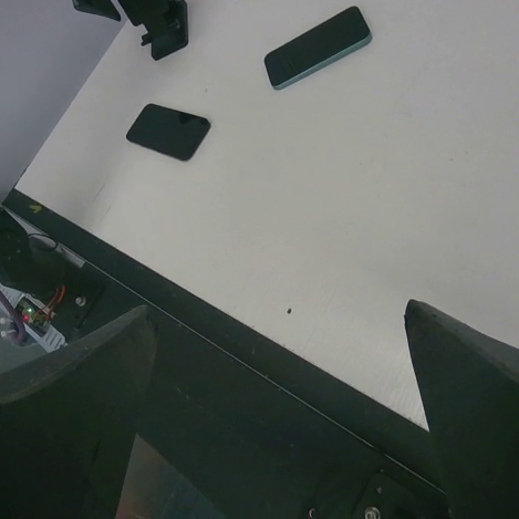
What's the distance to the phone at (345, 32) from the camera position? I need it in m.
Approximately 0.566 metres

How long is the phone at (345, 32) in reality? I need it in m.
Approximately 0.143 metres

